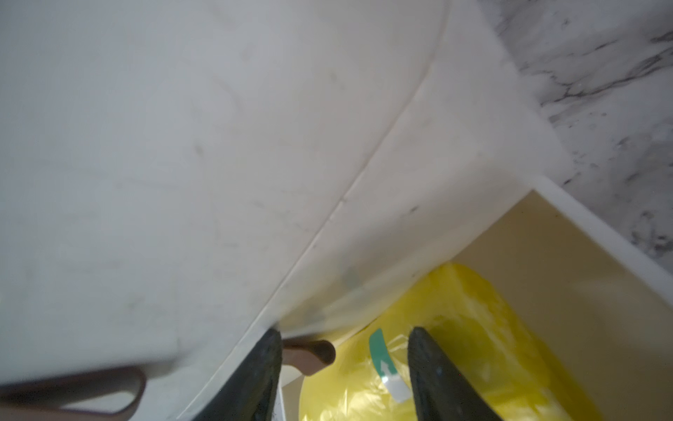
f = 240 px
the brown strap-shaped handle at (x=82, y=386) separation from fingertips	7.9 cm
